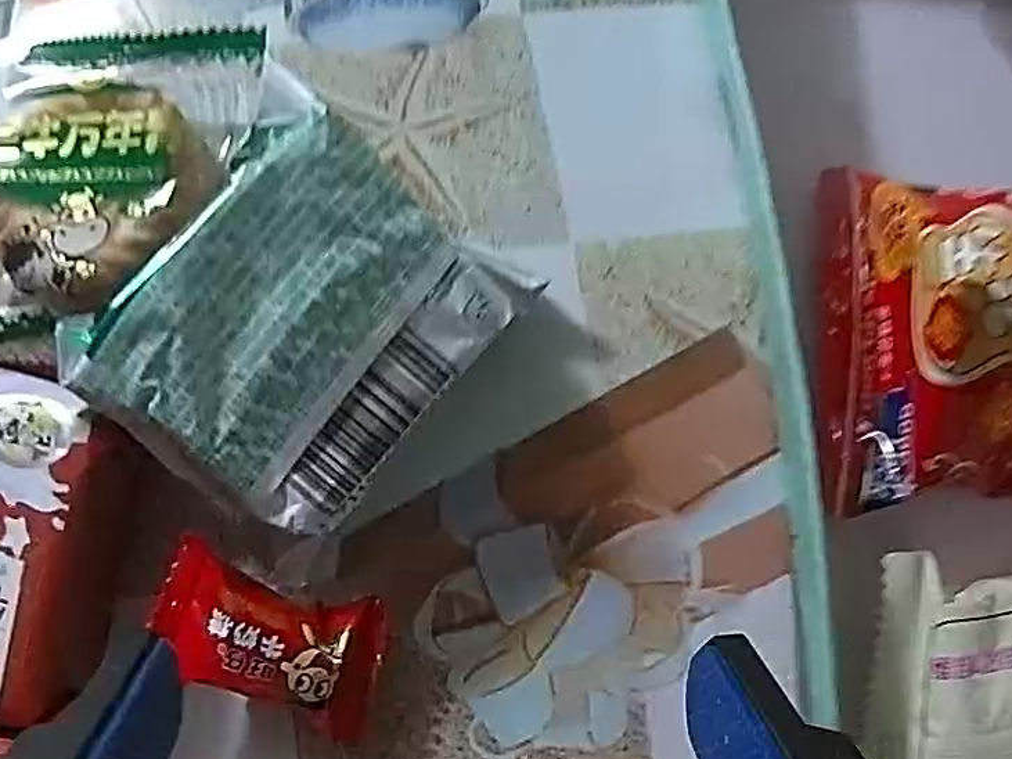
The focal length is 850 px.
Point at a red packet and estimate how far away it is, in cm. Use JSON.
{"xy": [238, 635], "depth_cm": 14.2}
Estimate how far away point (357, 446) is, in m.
0.141
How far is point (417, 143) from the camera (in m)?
0.182
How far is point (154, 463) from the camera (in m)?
0.168
